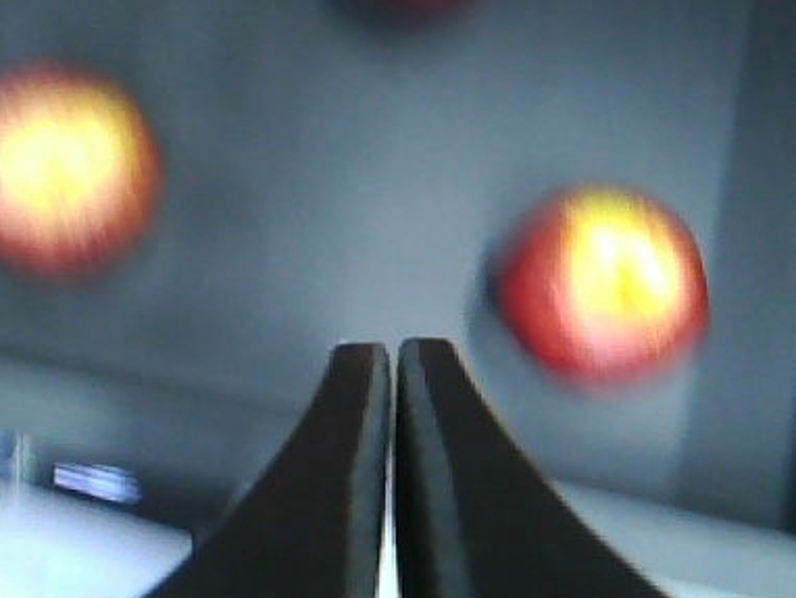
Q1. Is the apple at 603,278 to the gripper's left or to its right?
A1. right

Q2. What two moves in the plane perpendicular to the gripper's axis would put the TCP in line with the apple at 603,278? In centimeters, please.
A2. right 7.7 cm, down 9.9 cm

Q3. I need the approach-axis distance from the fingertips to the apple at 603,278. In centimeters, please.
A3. ~22.4 cm

